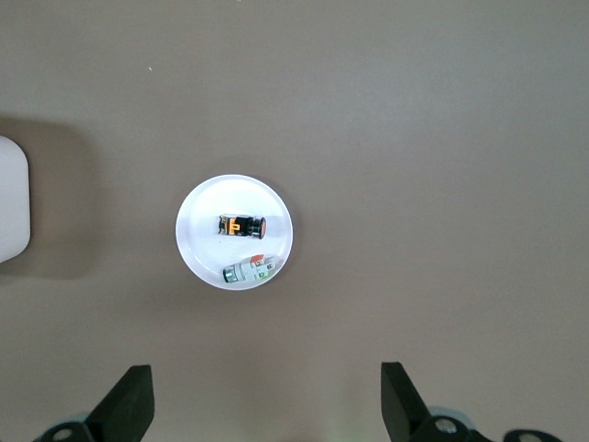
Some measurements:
- How far from the camera would you say the switch @ (242, 227) is?
[A] 113.6cm
[B] 30.3cm
[C] 58.7cm
- [C] 58.7cm
- i need the depth for the surface at (159, 328)
[A] 65.5cm
[B] 116.6cm
[C] 36.8cm
- [A] 65.5cm
- Depth to the surface at (282, 50), please.
[A] 190.0cm
[B] 31.8cm
[C] 57.7cm
[D] 104.7cm
- [C] 57.7cm
